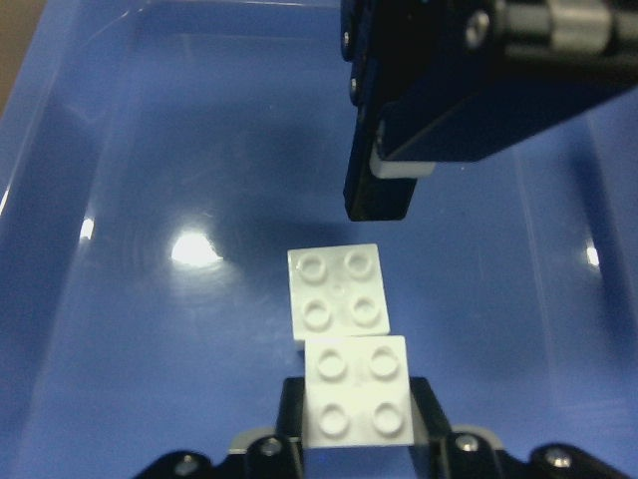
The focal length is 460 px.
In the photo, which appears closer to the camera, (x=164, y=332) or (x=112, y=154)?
(x=164, y=332)

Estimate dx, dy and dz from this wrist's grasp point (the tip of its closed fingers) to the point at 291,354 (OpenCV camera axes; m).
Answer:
(-0.022, -0.016, 0.008)

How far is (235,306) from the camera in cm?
17.4

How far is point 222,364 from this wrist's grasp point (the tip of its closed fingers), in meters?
0.05

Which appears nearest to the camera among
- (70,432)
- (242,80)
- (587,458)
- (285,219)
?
(587,458)

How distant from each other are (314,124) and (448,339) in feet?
0.35

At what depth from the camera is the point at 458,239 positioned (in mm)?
186

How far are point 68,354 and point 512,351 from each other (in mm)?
160

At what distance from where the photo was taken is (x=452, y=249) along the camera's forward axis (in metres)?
0.18

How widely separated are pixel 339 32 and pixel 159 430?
19.2 centimetres

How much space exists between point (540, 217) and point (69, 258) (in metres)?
0.19

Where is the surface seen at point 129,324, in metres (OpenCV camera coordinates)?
(-0.070, 0.031, 0.170)

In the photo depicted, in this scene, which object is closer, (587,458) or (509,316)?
(587,458)

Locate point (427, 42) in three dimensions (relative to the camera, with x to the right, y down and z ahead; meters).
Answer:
(0.024, -0.044, 0.103)

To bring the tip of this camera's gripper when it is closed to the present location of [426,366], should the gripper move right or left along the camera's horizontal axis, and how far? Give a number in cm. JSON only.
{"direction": "right", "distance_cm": 2.6}

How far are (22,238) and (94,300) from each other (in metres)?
0.03

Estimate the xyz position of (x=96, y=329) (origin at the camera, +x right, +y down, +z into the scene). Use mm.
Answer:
(-82, 33, 169)

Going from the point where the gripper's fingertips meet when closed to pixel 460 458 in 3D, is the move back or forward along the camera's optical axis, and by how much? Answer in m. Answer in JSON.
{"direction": "back", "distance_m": 0.053}

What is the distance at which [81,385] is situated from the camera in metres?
0.16

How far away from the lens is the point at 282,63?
220mm

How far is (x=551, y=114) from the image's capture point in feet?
0.24

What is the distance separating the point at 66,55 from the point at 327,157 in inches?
4.41

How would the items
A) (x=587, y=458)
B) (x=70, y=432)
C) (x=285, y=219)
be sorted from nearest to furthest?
1. (x=587, y=458)
2. (x=70, y=432)
3. (x=285, y=219)

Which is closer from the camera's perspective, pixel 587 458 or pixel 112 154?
pixel 587 458

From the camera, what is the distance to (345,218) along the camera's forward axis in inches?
7.45

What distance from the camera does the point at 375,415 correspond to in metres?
0.14

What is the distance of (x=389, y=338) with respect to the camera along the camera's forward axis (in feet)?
0.48
